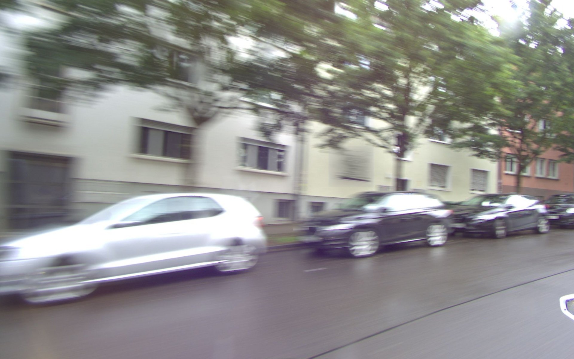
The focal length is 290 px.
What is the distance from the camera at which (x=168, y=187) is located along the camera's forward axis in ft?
35.9

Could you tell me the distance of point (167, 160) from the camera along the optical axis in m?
10.9

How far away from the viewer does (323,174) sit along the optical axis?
14783 millimetres

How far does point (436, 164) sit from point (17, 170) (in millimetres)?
19794

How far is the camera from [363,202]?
8711mm

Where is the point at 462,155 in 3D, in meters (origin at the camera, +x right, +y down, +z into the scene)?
(11.21, -1.63, 18.98)

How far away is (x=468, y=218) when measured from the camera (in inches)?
377

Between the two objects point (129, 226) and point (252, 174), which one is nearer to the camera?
point (129, 226)

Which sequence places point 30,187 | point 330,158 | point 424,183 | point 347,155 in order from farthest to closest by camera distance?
point 347,155, point 424,183, point 330,158, point 30,187

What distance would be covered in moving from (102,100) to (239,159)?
5.52 meters

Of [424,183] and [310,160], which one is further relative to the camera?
[424,183]

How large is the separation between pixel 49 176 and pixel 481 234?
1390 cm

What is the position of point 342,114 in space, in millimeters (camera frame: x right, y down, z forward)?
(1809, -2198, 9990)

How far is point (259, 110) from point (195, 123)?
2.69 metres

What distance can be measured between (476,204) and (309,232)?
6.73 m

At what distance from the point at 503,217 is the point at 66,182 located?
14213mm

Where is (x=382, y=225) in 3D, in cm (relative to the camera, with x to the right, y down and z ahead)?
(220, 99, 696)

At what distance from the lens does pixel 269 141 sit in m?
10.9

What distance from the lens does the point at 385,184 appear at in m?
16.4

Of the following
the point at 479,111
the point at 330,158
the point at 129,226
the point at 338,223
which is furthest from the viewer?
the point at 330,158

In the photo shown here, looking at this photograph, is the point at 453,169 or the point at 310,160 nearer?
the point at 310,160

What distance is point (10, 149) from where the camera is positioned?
8.47 meters

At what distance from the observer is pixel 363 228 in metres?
6.65
